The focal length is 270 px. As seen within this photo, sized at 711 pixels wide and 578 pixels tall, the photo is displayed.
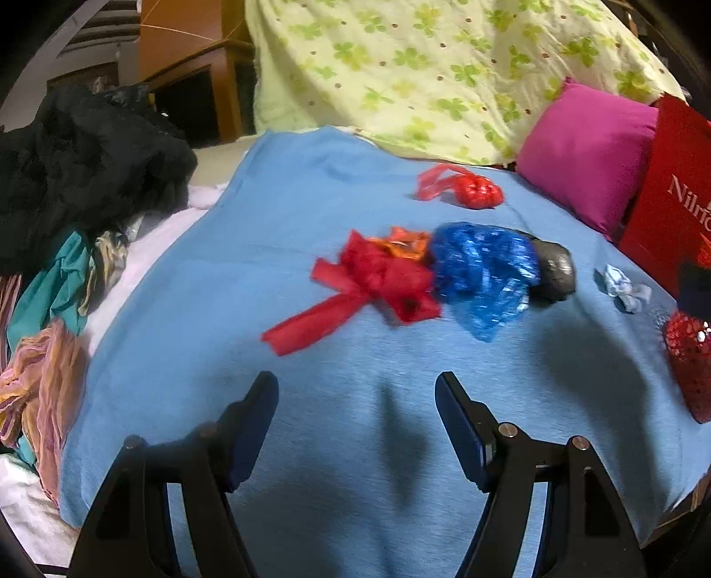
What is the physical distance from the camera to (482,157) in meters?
0.685

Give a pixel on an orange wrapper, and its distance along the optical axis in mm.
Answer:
(407, 245), 256 mm

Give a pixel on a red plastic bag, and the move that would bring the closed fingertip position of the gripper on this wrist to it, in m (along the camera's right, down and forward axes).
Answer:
[378,285], offset (0.021, -0.051, 0.099)

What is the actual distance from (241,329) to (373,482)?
0.162 metres

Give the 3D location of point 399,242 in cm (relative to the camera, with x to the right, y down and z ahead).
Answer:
(4.5, -6.2, 26.4)

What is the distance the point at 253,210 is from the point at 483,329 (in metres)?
0.381

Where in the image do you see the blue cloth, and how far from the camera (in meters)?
(288, 222), 0.359 meters

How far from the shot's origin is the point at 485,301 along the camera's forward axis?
199 millimetres

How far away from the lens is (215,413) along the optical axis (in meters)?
0.165

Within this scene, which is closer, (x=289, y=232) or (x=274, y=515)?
(x=274, y=515)

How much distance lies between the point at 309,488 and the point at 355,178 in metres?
0.502

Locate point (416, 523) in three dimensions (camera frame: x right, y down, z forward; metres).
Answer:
(0.034, 0.120, 0.111)

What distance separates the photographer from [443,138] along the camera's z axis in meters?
0.681

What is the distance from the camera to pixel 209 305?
0.802 ft

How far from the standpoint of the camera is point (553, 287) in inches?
7.48

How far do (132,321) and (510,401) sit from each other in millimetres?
370

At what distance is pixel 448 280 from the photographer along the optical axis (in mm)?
216

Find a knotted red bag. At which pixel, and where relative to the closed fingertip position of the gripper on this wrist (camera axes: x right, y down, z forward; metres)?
[478,191], offset (0.182, -0.199, 0.216)

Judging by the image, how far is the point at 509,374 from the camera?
0.176 metres

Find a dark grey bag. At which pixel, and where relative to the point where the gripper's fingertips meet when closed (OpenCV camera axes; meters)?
(553, 271), offset (0.172, -0.063, 0.057)

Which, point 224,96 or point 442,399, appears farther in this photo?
point 224,96

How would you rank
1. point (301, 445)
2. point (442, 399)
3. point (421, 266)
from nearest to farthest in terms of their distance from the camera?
point (442, 399) → point (301, 445) → point (421, 266)

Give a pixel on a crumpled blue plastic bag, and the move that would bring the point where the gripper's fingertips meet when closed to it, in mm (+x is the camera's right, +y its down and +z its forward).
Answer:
[485, 271], offset (103, -60, 66)
